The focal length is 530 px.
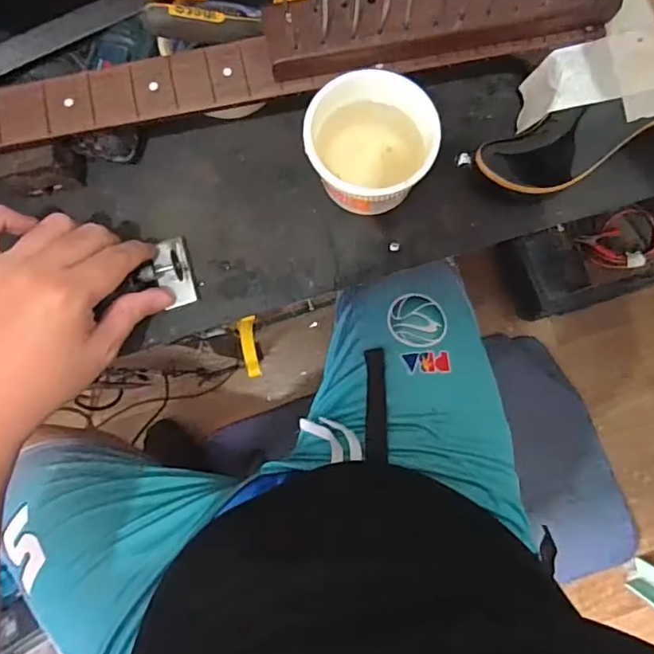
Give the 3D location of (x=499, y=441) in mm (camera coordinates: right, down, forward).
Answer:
(185, 118, 572)

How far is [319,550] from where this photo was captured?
0.40 metres

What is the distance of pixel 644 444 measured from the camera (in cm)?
114.0

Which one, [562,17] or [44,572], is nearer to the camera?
[562,17]

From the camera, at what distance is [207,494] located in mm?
623

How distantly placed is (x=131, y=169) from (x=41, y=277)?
145 mm

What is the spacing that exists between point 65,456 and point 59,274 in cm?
40.9

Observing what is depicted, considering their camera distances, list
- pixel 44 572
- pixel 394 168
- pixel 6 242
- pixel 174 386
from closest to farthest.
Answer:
pixel 6 242 → pixel 394 168 → pixel 44 572 → pixel 174 386

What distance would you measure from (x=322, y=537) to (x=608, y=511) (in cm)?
96.5

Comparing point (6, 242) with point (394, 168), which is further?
point (394, 168)

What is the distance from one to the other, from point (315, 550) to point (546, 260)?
801 mm

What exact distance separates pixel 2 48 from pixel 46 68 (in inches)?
1.21

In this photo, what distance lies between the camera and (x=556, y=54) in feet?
1.25

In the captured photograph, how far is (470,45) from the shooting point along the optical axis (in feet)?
1.19

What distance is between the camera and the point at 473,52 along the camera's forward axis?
371 millimetres

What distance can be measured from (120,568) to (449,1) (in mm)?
595

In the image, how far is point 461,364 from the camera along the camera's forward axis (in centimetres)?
57.1

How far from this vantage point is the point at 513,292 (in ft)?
3.67

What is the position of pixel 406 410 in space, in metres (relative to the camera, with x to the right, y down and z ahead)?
(0.083, 0.082, 0.551)

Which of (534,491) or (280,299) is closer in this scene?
(280,299)

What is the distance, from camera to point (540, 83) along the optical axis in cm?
40.0

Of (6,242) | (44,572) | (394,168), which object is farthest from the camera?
(44,572)

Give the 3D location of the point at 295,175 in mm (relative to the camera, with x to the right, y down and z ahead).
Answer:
(-25, -127, 432)
